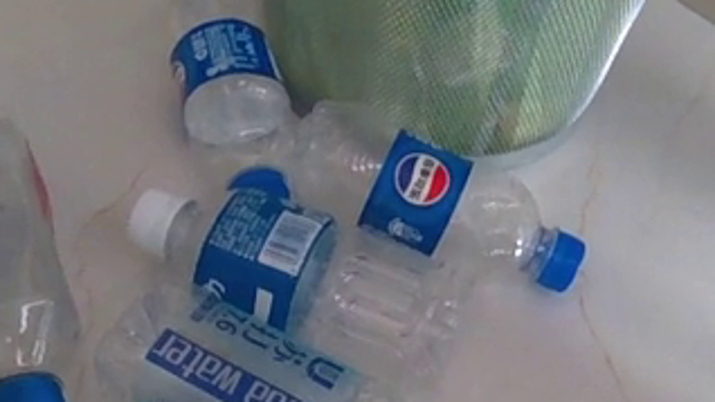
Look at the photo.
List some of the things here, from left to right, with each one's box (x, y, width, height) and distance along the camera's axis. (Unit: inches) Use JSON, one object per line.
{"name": "clear plastic bottle", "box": [128, 168, 340, 216], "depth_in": 15.1}
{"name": "clear plastic bottle", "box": [281, 101, 304, 191], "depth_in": 17.5}

